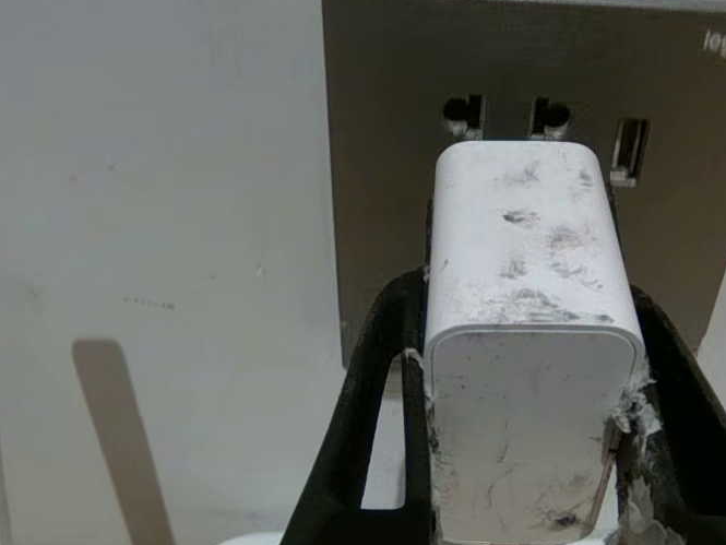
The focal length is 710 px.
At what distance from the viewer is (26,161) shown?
0.550 feet

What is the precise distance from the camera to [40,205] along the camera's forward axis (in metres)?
0.172

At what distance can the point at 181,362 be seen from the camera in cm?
18.6

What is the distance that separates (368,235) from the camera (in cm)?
15.9

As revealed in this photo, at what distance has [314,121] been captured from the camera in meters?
0.156

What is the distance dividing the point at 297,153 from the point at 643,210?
75 millimetres

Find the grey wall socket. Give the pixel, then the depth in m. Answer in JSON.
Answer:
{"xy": [563, 59], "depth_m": 0.137}

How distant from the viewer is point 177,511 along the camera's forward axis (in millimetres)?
210

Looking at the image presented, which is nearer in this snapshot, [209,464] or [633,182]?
[633,182]

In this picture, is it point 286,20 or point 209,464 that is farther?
point 209,464

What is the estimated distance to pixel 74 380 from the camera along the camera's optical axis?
19.2 centimetres

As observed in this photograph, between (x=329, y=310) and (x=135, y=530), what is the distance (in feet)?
0.317

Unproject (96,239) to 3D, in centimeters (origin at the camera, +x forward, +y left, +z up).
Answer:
(17.4, 6.0, 0.7)

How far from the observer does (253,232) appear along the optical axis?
16.8 centimetres

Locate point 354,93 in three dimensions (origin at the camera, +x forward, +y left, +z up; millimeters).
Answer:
(146, 1, 35)

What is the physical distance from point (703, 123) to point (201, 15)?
0.335 feet

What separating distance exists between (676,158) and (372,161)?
0.205 feet

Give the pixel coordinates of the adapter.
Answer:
(531, 342)
